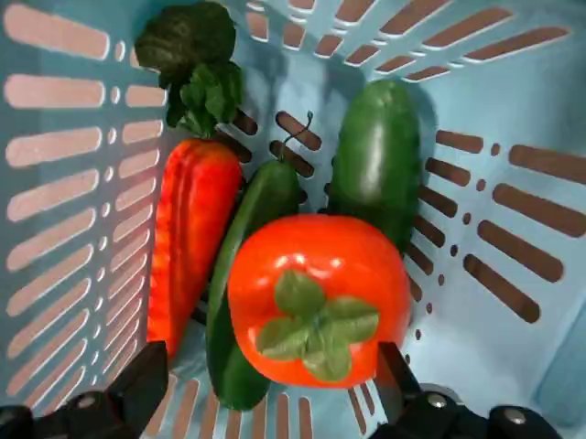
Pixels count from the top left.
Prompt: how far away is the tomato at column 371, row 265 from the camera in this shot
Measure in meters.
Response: That's 0.157 m.

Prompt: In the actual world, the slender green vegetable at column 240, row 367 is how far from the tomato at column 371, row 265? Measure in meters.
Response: 0.102 m or so.

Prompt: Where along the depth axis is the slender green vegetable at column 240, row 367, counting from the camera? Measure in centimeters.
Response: 20.3 cm, roughly.

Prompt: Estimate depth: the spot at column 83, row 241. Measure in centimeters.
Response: The depth is 14.6 cm.

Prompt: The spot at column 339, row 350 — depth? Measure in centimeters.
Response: Around 15.9 cm.

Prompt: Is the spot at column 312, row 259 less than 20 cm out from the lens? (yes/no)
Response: yes

